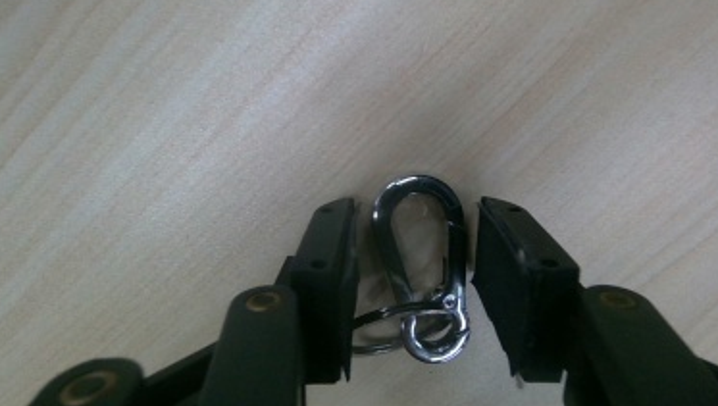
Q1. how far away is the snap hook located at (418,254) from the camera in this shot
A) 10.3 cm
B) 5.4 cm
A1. A

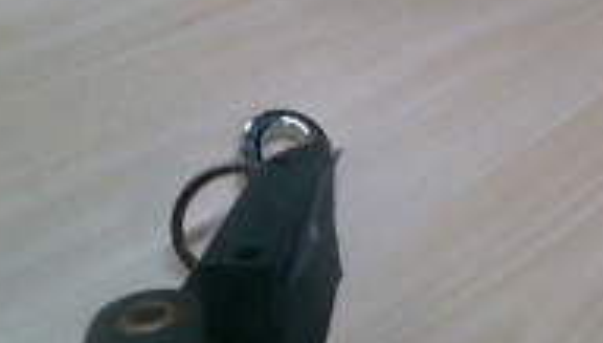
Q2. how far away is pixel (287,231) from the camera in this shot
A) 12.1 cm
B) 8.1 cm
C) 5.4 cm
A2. B

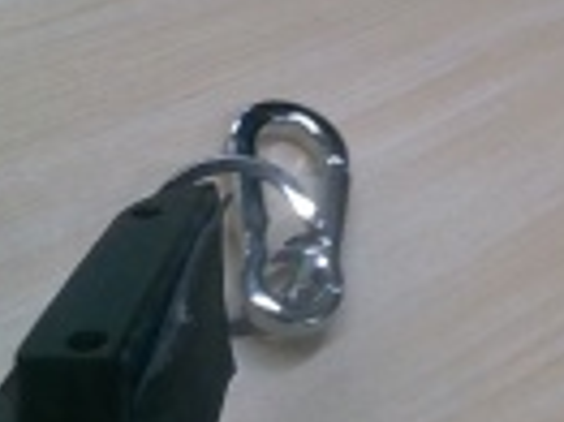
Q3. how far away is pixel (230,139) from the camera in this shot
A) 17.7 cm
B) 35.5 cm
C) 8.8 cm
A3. A

